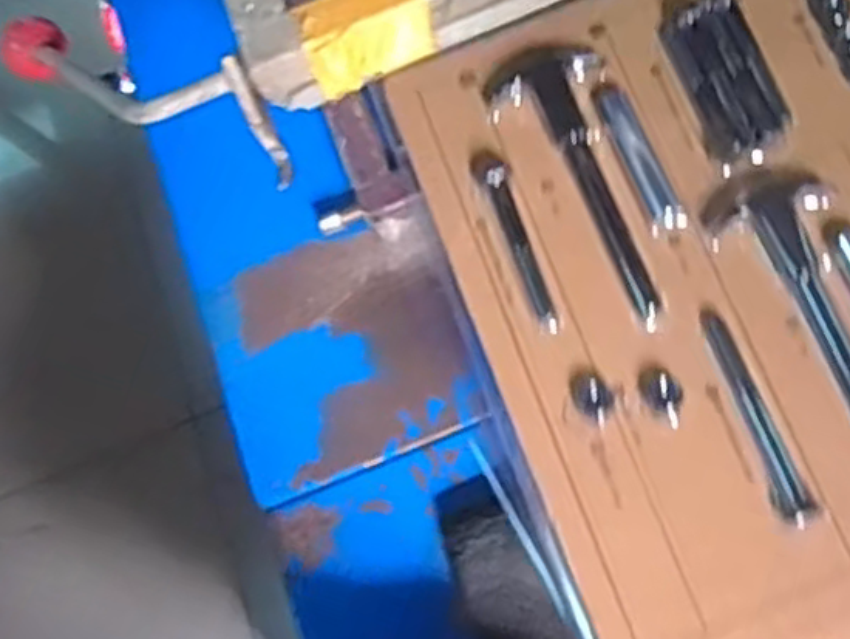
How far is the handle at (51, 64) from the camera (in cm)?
41.3
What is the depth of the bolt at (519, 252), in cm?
45.7
